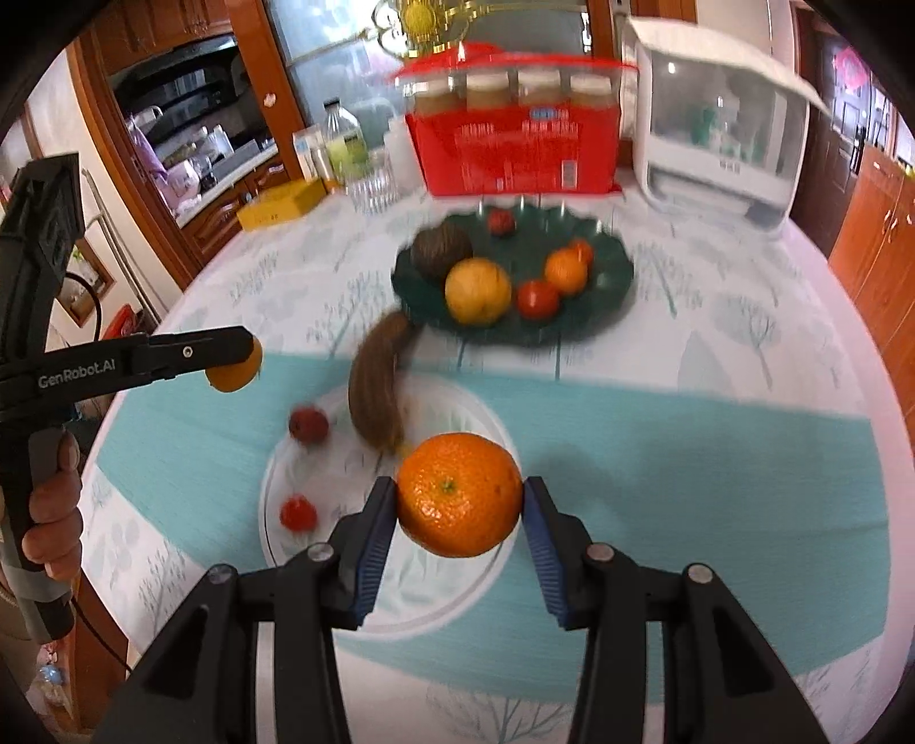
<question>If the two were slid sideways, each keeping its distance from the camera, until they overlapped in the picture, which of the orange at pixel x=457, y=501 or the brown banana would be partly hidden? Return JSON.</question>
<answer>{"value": "the brown banana"}</answer>
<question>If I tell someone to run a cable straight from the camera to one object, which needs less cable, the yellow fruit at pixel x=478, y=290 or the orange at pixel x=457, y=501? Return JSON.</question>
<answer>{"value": "the orange"}</answer>
